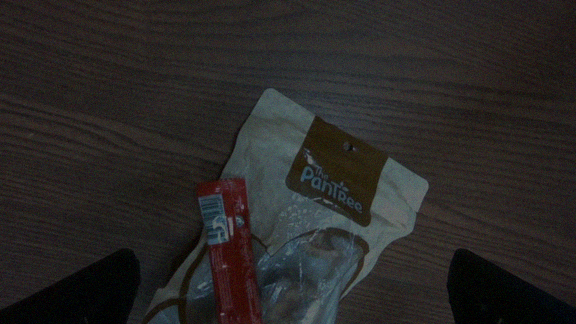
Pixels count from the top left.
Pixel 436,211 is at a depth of 24.7 centimeters.
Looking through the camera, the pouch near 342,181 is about 21.4 centimeters away.
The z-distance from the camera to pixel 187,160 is 21.7 centimeters.
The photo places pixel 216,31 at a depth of 21.7 centimeters.
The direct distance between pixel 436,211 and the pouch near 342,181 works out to 9.6 centimeters.
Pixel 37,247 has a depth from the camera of 20.5 centimeters.
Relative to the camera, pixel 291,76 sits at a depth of 22.6 centimeters.
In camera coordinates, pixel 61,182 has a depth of 20.6 centimeters.
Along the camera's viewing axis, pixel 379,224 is 21.7 centimeters out.
